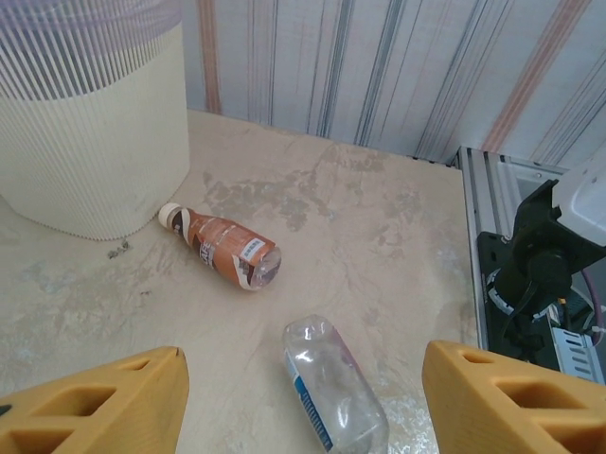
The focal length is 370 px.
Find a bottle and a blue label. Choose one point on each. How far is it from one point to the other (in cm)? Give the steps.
Bottle: at (346, 413), depth ≈ 30.6 cm
Blue label: at (316, 421), depth ≈ 30.9 cm
Difference in the image plane ≈ 2.6 cm
Depth difference = 30.9 - 30.6 = 0.3 cm
Distance = sqrt(difference in the image plane^2 + depth difference^2) = sqrt(2.6^2 + 0.3^2) = 2.6 cm
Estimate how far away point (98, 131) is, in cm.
33.6
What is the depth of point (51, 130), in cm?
31.0
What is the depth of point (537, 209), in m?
0.357
